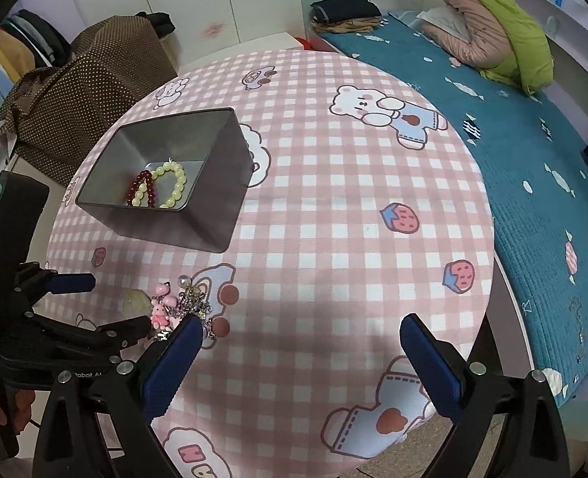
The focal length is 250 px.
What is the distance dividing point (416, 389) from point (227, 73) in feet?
1.46

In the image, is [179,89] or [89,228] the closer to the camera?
[89,228]

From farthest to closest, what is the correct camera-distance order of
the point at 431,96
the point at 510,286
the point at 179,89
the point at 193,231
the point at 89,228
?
the point at 431,96 → the point at 510,286 → the point at 179,89 → the point at 89,228 → the point at 193,231

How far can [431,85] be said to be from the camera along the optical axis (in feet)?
2.19

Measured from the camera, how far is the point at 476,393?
4.9cm

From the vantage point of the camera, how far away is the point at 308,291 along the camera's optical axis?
0.17m

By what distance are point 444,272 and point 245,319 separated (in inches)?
5.94

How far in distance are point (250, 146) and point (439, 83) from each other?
873 mm

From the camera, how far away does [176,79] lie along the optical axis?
0.34 metres

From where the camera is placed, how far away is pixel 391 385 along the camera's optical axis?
0.14 metres

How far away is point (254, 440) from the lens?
132 millimetres

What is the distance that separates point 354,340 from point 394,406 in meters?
0.06

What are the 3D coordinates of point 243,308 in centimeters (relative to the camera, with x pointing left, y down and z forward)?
(3.6, 4.9, 17.3)

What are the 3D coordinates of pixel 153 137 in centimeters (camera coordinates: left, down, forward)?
(14.0, -10.2, 20.5)

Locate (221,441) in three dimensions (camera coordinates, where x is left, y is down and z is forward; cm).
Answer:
(5.5, 14.7, 13.2)

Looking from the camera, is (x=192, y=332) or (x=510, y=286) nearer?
(x=192, y=332)

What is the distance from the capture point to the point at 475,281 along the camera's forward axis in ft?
0.51

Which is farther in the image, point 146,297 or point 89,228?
point 89,228

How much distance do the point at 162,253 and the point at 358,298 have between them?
168 millimetres

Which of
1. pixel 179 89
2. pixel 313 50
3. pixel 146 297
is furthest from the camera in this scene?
pixel 313 50

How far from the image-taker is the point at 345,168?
0.691 feet

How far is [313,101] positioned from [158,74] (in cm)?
81.3

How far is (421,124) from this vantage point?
0.23 m
